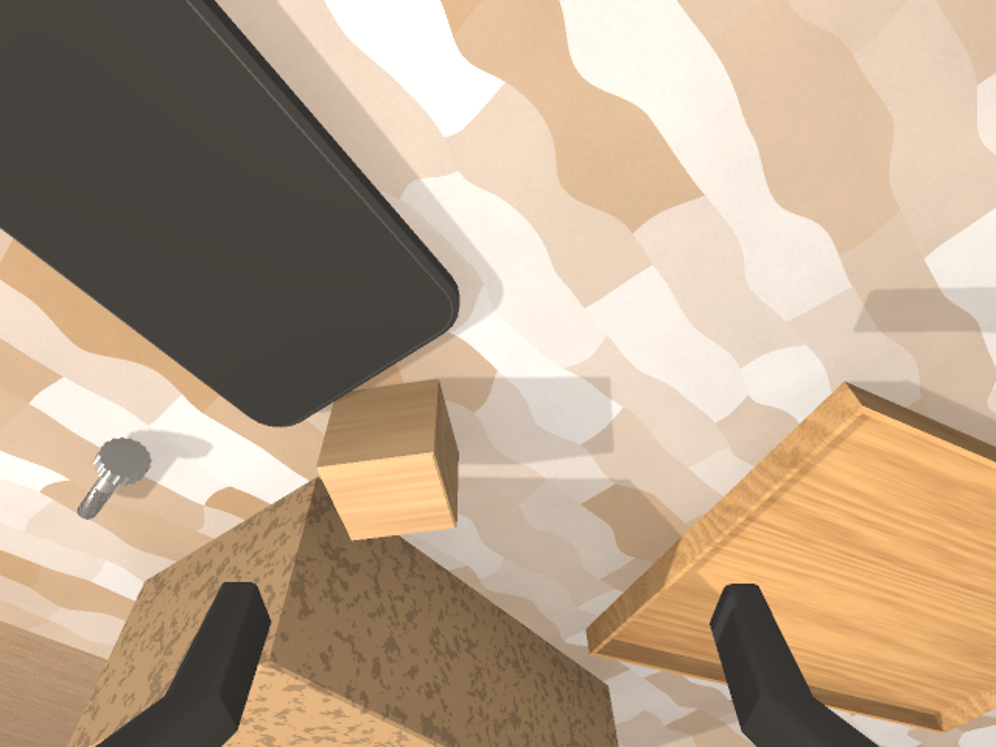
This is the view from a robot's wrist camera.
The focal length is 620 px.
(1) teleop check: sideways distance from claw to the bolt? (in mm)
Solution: 110 millimetres left.
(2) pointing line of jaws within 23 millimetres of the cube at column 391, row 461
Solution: No.
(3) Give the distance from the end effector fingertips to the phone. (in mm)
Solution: 105 millimetres.
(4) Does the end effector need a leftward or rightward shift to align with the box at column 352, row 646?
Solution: Left!
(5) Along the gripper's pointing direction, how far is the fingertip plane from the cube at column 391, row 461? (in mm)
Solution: Around 54 millimetres to go.
